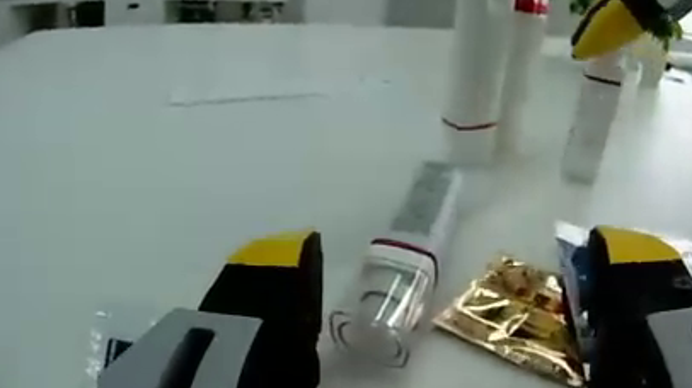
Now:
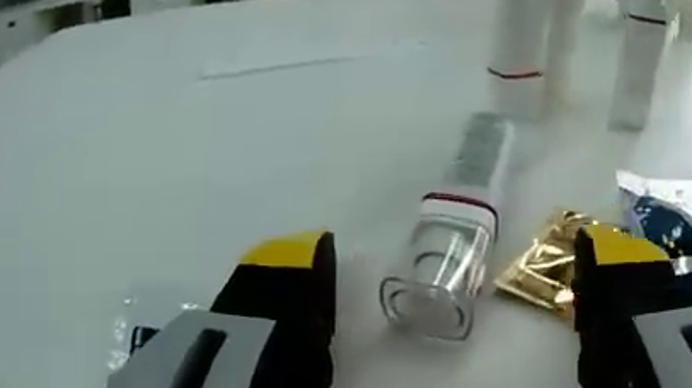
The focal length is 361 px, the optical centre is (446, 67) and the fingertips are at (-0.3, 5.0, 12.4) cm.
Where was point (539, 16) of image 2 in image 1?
[494, 70]
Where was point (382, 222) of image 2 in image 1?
[335, 259]
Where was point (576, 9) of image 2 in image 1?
[533, 64]
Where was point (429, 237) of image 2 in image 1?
[374, 278]
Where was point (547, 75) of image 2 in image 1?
[500, 126]
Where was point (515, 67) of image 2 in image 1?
[468, 119]
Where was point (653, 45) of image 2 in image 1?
[607, 103]
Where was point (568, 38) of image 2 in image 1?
[522, 90]
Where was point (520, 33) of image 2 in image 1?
[475, 86]
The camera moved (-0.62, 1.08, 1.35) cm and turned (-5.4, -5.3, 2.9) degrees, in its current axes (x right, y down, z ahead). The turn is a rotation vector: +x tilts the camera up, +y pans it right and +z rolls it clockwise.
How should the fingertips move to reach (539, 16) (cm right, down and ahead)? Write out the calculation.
In image 1: (494, 70)
Lens distortion: too large to triangulate
Depth ≈ 23.3 cm
Right of the camera ≈ 6.2 cm
Down from the camera ≈ -3.4 cm
From the fingertips = (right, down, depth) - fingertips = (6.2, -3.4, 23.3) - (-0.3, 5.0, 12.4) = (6.5, -8.4, 10.9) cm
Would the fingertips close on that exact spot? no
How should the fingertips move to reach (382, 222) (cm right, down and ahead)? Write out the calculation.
In image 1: (335, 259)
Lens distortion: too large to triangulate
Depth ≈ 13.9 cm
Right of the camera ≈ -2.7 cm
Down from the camera ≈ 6.5 cm
From the fingertips = (right, down, depth) - fingertips = (-2.7, 6.5, 13.9) - (-0.3, 5.0, 12.4) = (-2.4, 1.5, 1.5) cm
Would the fingertips close on that exact spot? maybe
